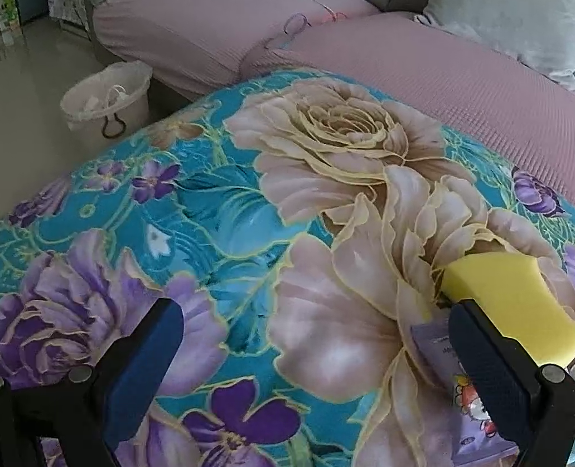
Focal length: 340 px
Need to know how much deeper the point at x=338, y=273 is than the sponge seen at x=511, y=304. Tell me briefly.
I'd say 58 millimeters.

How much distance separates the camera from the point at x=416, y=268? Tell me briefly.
236 millimeters, roughly.

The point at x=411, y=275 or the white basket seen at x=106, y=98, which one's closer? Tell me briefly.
The point at x=411, y=275 is in front.

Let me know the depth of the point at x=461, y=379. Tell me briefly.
About 168 millimeters.

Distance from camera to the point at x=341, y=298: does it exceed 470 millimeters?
no

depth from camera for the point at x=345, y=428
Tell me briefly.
It's about 174 millimeters away.

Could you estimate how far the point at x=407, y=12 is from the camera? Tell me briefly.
Its depth is about 724 millimeters.

